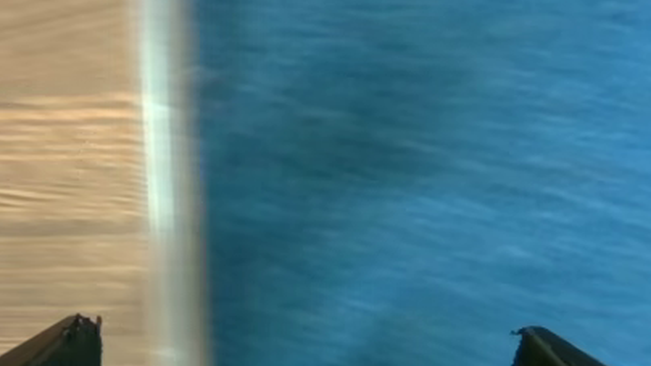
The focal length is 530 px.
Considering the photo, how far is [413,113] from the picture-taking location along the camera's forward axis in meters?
0.30

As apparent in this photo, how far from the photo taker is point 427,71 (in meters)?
0.30

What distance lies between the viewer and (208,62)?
301 millimetres

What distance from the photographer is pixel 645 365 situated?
0.981ft

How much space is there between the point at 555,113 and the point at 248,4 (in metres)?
0.18

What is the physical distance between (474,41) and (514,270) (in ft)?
0.43

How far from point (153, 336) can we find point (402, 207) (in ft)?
0.53

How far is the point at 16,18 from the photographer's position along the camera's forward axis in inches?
11.80

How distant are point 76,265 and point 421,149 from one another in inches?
8.30

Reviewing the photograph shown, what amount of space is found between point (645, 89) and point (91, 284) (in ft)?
1.10

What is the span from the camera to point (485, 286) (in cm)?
29.8

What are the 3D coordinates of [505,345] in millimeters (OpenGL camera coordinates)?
(99, -90, -297)

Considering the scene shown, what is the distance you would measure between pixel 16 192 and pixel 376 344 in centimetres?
22.7

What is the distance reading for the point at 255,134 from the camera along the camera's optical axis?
11.84 inches

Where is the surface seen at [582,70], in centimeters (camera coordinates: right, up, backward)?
(14.3, 6.3, -29.4)

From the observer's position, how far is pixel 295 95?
300mm

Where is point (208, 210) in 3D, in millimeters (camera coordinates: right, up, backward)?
(-68, -16, -303)

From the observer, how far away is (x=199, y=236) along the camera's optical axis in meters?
0.30
